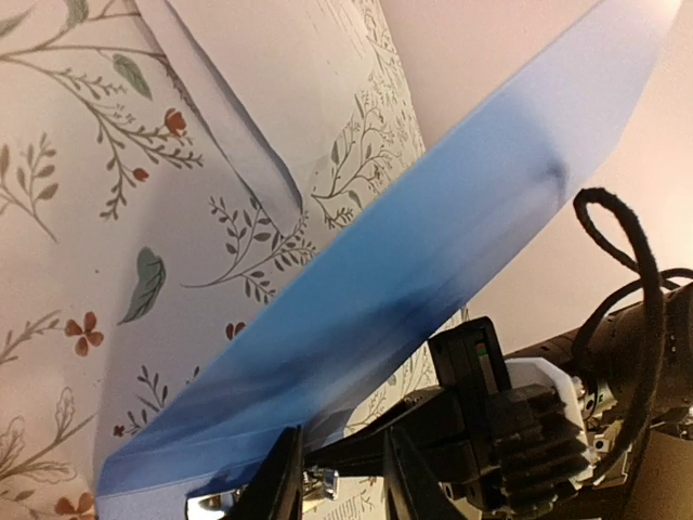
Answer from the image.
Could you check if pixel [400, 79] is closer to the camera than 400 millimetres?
No.
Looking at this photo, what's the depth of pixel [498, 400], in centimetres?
Approx. 9.8 centimetres.
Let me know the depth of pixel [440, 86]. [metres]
Approx. 0.608 metres.
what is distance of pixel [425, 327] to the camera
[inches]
Approx. 6.8 inches.
